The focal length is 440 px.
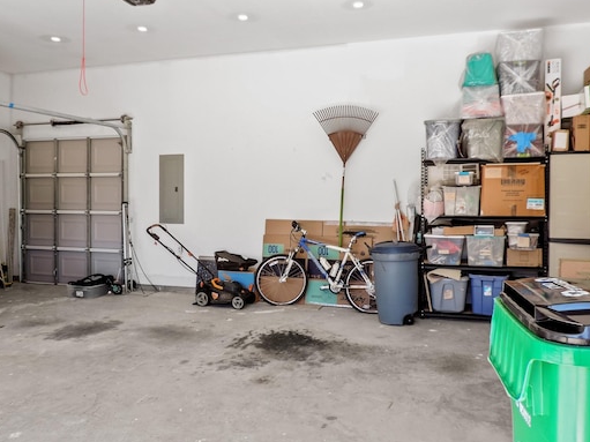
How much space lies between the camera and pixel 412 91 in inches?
201

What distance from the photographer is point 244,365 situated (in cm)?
332

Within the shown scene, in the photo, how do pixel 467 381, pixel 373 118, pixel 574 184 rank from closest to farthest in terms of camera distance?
1. pixel 467 381
2. pixel 574 184
3. pixel 373 118

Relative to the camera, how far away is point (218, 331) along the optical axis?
418 centimetres

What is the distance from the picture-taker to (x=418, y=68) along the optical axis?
16.6ft

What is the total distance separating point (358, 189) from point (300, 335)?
2.01m

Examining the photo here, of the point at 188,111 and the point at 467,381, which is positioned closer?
the point at 467,381

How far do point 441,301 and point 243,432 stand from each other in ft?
9.38

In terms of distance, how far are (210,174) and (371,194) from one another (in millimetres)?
2108

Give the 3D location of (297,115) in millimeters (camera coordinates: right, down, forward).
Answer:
(27, -1307, 5474)

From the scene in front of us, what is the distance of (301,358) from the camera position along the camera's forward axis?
3.48 metres

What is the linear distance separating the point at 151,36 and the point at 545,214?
15.2ft

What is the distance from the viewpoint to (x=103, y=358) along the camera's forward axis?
349 cm

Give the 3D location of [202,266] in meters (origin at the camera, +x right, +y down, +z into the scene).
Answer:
(-1.14, 0.55, 5.49)

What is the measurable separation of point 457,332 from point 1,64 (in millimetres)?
6783

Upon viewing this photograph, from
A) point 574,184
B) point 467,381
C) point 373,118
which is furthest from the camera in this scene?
point 373,118

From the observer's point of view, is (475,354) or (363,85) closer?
(475,354)

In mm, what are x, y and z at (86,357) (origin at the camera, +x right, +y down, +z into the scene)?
(-1650, 1073, 3509)

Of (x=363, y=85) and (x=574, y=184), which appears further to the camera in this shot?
(x=363, y=85)

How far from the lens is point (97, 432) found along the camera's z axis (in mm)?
2392

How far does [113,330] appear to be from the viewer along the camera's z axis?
4.22m

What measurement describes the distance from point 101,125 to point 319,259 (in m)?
3.45

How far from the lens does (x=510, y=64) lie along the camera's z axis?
173 inches
